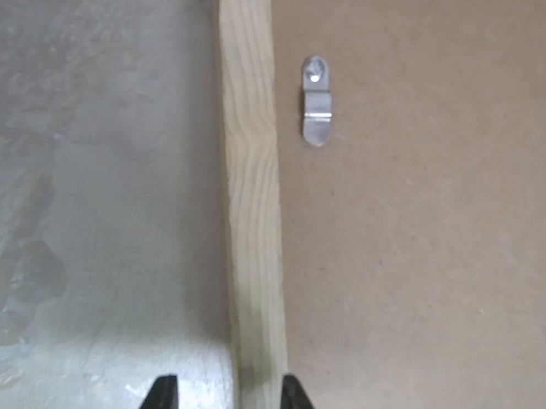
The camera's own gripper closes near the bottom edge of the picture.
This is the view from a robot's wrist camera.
fingertip distance (the small metal clip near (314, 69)) = 9.2 cm.
gripper centering move for the plain brown backing board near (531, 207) = Right 10.4 cm / up 2.6 cm.
axial distance tip to the plain brown backing board = 4.5 cm.
